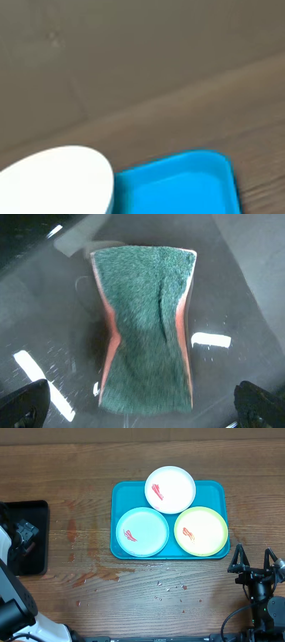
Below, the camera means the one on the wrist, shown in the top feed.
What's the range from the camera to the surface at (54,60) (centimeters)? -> It's about 64 cm away.
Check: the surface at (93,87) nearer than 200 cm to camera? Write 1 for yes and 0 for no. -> 1
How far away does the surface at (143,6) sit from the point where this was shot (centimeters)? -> It's roughly 60 cm from the lens.
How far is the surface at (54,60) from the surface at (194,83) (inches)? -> ~8 in
